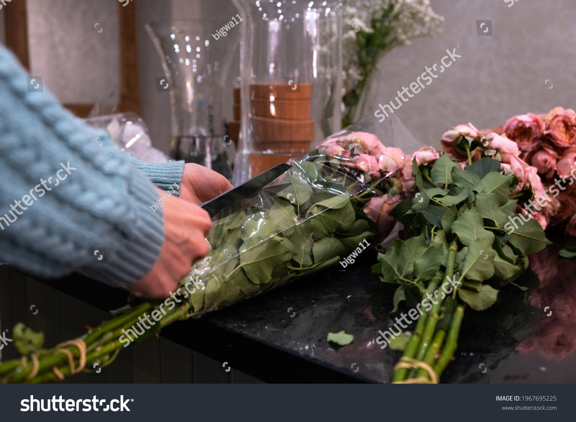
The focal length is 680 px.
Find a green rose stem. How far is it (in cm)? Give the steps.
Position in the image: (113, 345)
Endpoints: (27, 381), (189, 307)
Size in the image = √((189 - 27)² + (381 - 307)²) = 178 px
Real size ≈ 20.7 cm
Distance from the camera = focal length × real size / size in the image = 680 × 20.7 / 178 = 79.1 cm
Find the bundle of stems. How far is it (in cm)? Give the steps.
Position in the image: (432, 334)
Endpoints: (417, 381), (454, 243)
Size in the image = √((454 - 417)² + (381 - 243)²) = 143 px
Real size ≈ 16.5 cm
Distance from the camera = focal length × real size / size in the image = 680 × 16.5 / 143 = 78.5 cm
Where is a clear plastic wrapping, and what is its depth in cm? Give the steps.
Position in the image: (284, 233)
Endpoints: (186, 295), (381, 178)
Size in the image = √((381 - 186)² + (295 - 178)²) = 227 px
Real size ≈ 34.2 cm
Distance from the camera = focal length × real size / size in the image = 680 × 34.2 / 227 = 102.4 cm
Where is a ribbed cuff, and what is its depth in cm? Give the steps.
Position in the image: (134, 245)
Endpoints: (114, 285), (155, 191)
Size in the image = √((155 - 114)² + (285 - 191)²) = 103 px
Real size ≈ 11.8 cm
Distance from the camera = focal length × real size / size in the image = 680 × 11.8 / 103 = 77.9 cm
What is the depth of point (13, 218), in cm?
69.7
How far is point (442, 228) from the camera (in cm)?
99.1
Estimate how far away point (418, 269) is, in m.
0.898
